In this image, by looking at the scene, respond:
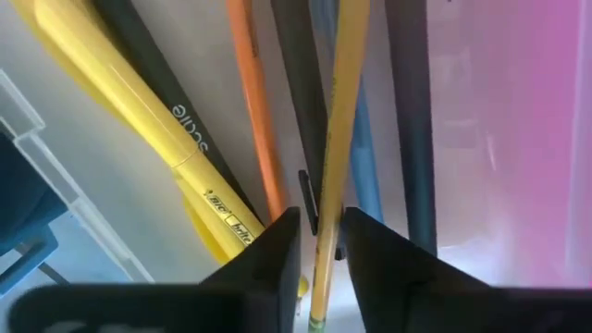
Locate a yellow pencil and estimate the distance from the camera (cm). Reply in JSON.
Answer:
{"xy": [344, 102], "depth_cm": 8.1}

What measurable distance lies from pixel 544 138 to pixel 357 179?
0.215 ft

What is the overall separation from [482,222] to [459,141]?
0.133ft

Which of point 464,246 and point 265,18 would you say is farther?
point 464,246

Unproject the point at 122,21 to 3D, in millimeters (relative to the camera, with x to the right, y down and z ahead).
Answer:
(-49, -42, 85)

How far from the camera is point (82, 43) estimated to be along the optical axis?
0.256 ft

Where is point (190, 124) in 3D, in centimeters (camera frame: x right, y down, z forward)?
(-3.4, -1.4, 9.9)

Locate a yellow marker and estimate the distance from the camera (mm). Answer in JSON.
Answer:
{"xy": [139, 102], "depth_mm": 86}

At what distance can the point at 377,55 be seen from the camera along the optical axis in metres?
0.092

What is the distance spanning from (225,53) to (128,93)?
0.030 m

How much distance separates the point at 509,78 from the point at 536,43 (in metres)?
0.011

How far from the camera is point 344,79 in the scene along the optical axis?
78mm

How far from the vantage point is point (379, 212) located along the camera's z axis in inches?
4.19

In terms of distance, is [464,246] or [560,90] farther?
[464,246]

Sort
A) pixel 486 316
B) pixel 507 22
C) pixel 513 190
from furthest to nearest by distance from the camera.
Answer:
pixel 513 190, pixel 507 22, pixel 486 316

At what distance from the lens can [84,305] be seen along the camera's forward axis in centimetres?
3.6

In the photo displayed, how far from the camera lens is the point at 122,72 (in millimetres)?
83

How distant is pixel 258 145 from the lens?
0.328 ft

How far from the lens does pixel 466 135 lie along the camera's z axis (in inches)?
4.04
